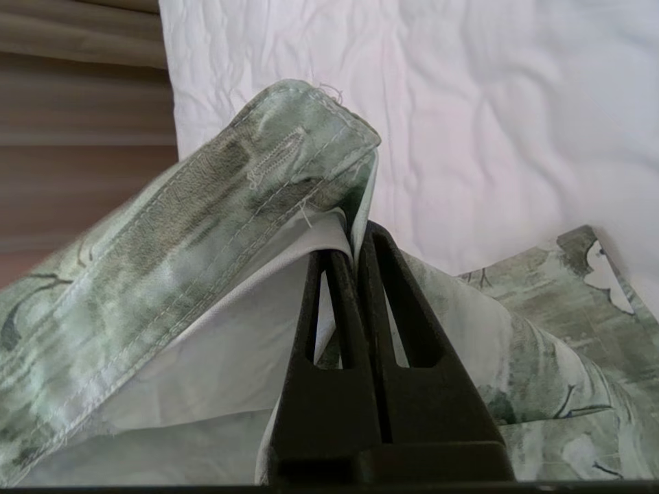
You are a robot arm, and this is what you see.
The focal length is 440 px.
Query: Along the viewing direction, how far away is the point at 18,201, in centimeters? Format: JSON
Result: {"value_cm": 118.8}
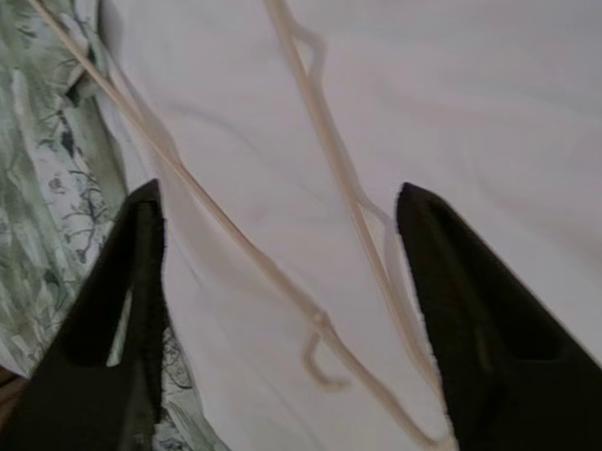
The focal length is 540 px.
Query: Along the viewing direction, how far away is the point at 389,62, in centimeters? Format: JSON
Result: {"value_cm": 17.3}
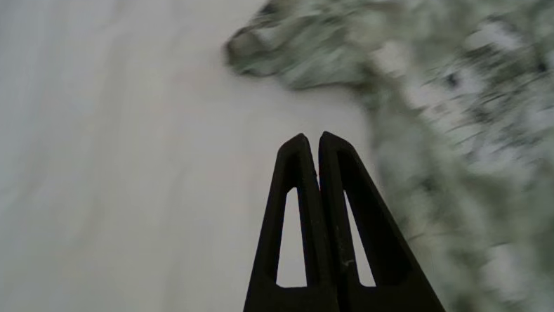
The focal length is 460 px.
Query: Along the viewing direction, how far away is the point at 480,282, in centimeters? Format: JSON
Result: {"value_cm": 33.5}
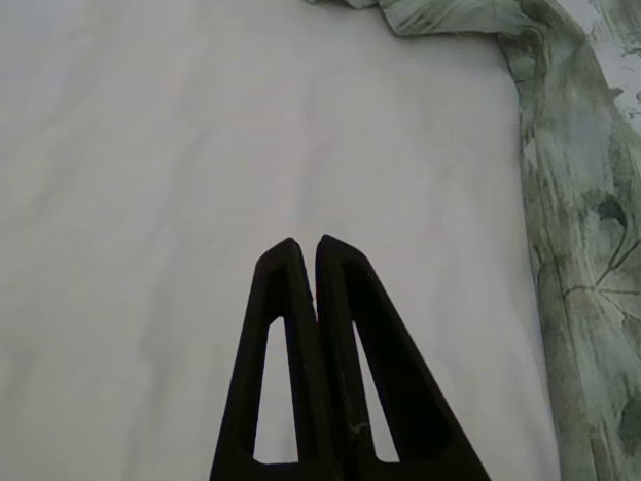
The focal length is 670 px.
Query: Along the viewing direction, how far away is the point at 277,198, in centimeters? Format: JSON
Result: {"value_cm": 34.4}
